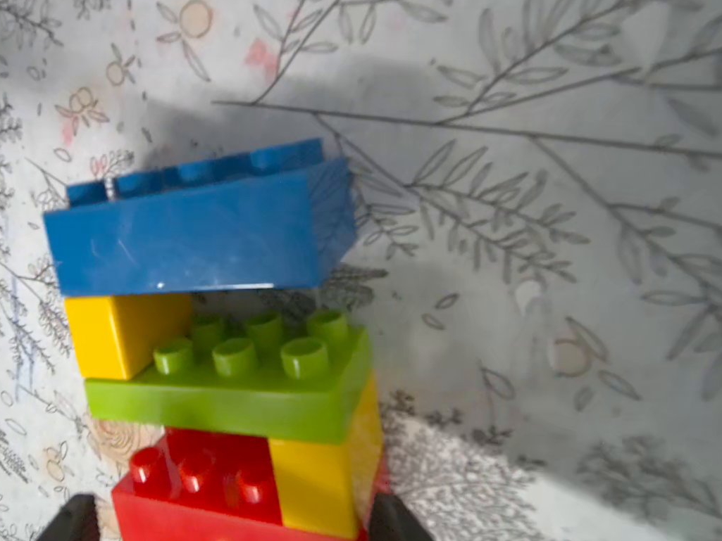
The distance from the camera to the surface at (152, 286) is 0.090 m.
The distance from the camera to the surface at (257, 529) is 0.100 m.
The distance from the camera to the surface at (394, 518) is 0.091 m.
The estimated depth of the surface at (67, 156) from the camera is 0.123 m.
Seen from the camera, the surface at (374, 75) lies at a depth of 0.103 m.
